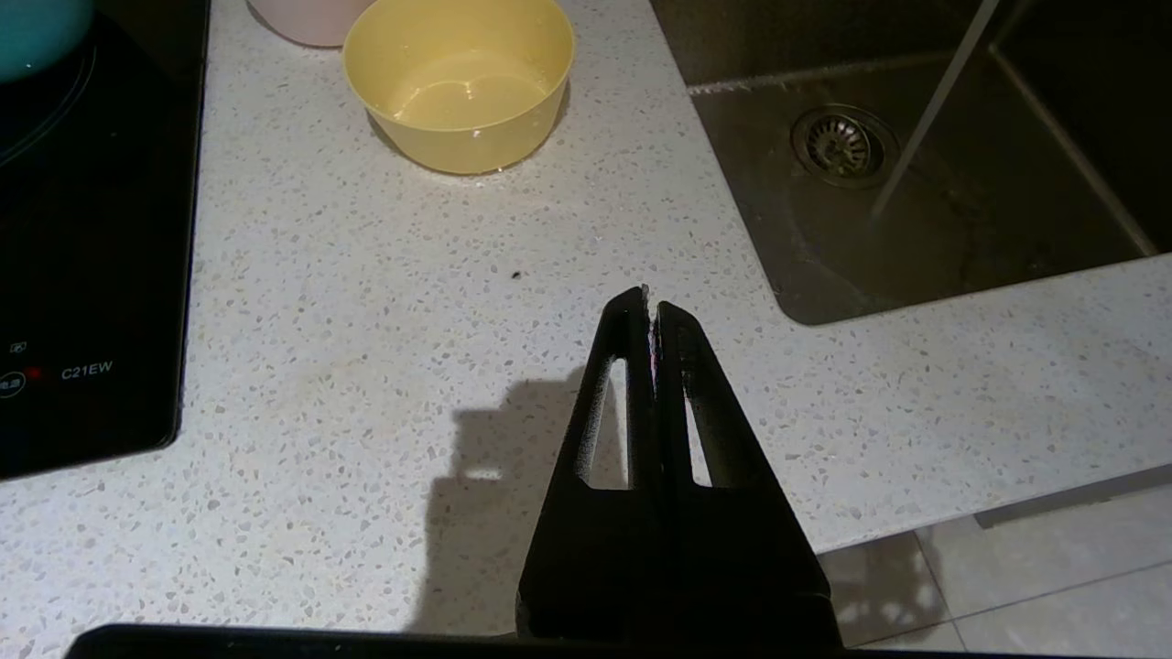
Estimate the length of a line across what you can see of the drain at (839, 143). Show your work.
Physical size ~ 10.6 cm
Edge pixels: (796, 122), (889, 168)
Size in pixels = sqrt((889 - 796)**2 + (168 - 122)**2) = 104 px
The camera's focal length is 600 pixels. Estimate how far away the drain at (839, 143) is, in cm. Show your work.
Depth = focal length * physical size / size in pixels = 600 * 10.6 / 104 = 61.2 cm
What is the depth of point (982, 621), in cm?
92.9
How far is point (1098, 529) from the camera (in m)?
0.992
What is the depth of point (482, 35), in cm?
34.4
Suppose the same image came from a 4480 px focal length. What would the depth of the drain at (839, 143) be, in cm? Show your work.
Depth = focal length * physical size / size in pixels = 4480 * 10.6 / 104 = 456.6 cm
